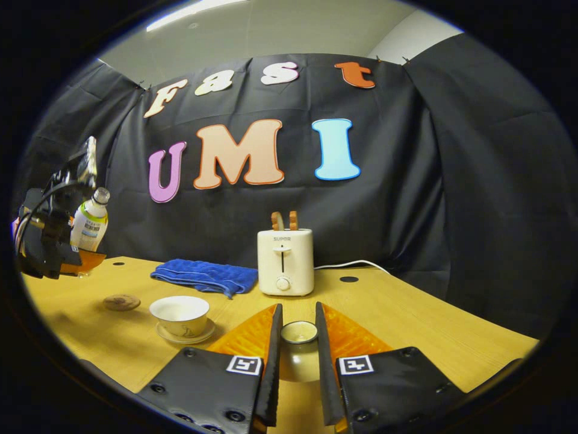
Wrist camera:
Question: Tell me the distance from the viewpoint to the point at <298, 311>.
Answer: 35.0 cm.

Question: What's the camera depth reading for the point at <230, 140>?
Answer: 77.6 cm.

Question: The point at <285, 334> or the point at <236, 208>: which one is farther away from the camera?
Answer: The point at <236, 208>.

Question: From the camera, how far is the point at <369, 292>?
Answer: 42.8 cm.

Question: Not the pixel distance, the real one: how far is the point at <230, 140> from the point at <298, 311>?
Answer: 78.9 cm.

